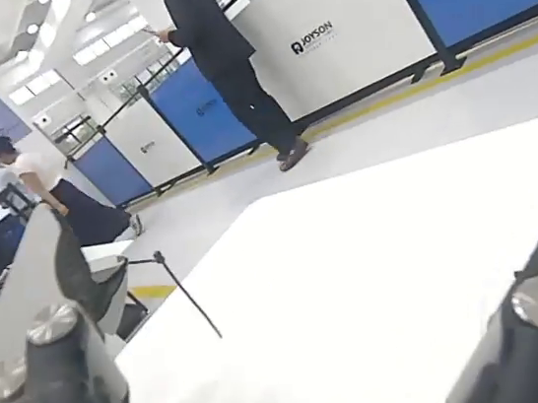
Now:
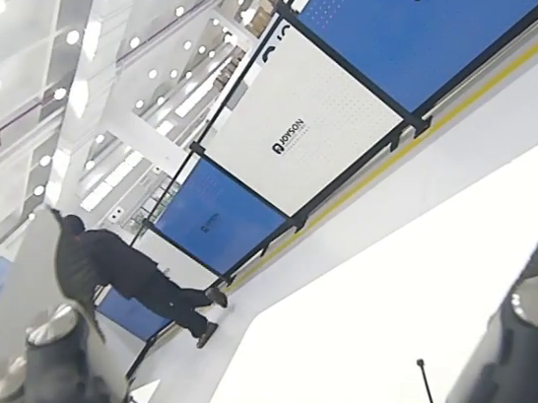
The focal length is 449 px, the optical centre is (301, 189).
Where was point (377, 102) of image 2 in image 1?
[416, 26]
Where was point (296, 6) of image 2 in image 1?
out of view
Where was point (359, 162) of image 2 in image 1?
[376, 85]
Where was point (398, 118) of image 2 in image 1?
[432, 50]
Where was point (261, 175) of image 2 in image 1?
[272, 72]
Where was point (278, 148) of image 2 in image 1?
[297, 47]
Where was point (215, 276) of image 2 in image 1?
[199, 162]
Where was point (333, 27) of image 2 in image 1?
out of view
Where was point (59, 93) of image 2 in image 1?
out of view
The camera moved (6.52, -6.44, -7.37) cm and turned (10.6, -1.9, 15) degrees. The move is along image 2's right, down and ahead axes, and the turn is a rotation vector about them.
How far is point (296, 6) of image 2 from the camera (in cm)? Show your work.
Match in image 1: out of view, so can't triangulate
Depth by eye ≈ 250.3 cm
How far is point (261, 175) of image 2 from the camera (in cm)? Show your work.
Match in image 1: (272, 72)
Lens distortion: small
With the camera's turn undone = (272, 72) rotated by (-10.6, 1.9, -15) degrees = (270, 166)
Disparity in x = 270 - 261 = 9 px, too small to triangulate
Depth by eye ≈ 340.8 cm
